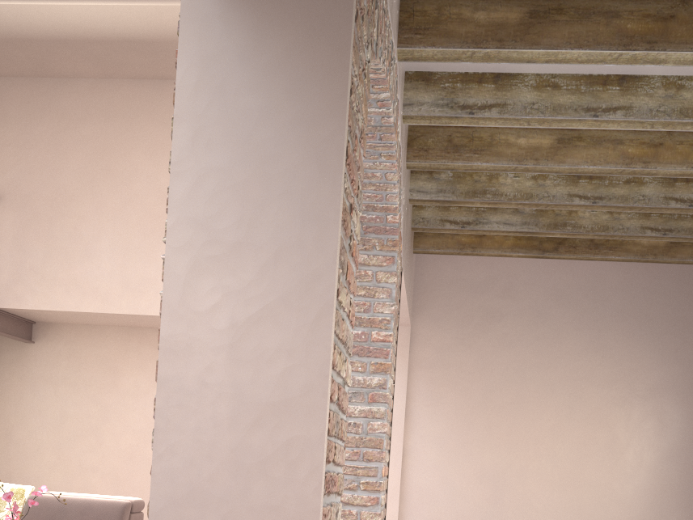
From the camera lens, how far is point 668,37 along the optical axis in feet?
9.86

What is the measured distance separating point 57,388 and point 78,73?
9.15 feet

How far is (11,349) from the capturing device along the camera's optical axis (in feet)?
23.8

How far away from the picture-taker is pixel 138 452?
685cm

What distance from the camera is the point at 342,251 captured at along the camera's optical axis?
5.81 feet

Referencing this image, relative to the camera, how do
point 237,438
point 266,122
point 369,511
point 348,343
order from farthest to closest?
point 369,511 > point 348,343 > point 266,122 > point 237,438

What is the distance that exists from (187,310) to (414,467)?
4.58 meters

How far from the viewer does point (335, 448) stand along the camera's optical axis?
69.3 inches

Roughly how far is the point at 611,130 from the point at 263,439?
122 inches

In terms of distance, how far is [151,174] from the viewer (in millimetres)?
6788

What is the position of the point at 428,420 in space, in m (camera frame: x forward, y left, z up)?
(5.97, -0.68, -1.29)

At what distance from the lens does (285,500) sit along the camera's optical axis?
60.1 inches

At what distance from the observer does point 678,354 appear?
5.88 meters

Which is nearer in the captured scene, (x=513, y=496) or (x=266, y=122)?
(x=266, y=122)

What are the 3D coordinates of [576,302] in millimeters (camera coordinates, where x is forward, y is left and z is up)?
(6088, -1874, -334)

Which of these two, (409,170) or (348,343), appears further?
(409,170)

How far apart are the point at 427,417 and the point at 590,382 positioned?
1355 millimetres

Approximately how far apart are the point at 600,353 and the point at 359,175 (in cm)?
447

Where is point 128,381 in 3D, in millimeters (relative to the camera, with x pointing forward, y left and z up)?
(7046, 2095, -1137)

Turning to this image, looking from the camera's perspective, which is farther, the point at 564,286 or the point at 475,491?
the point at 564,286

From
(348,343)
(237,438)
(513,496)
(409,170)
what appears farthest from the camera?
(513,496)

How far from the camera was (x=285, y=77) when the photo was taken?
177 cm

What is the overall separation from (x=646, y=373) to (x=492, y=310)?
4.39 ft
